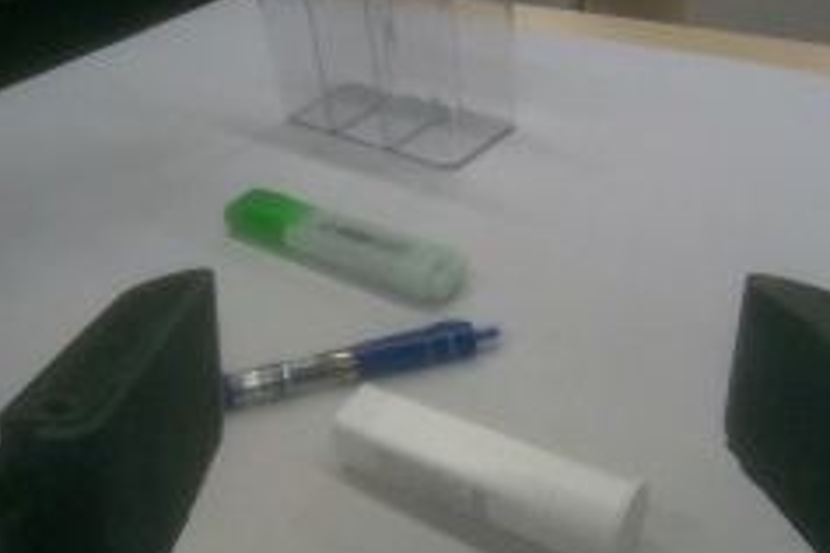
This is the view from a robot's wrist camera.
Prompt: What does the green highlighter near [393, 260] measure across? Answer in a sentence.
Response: The true width of the green highlighter near [393, 260] is 2.4 cm.

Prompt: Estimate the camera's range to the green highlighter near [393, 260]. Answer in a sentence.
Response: The scene depth at the green highlighter near [393, 260] is 29.9 cm.

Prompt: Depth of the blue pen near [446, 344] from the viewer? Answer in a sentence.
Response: In this image, the depth of the blue pen near [446, 344] is roughly 26.6 cm.

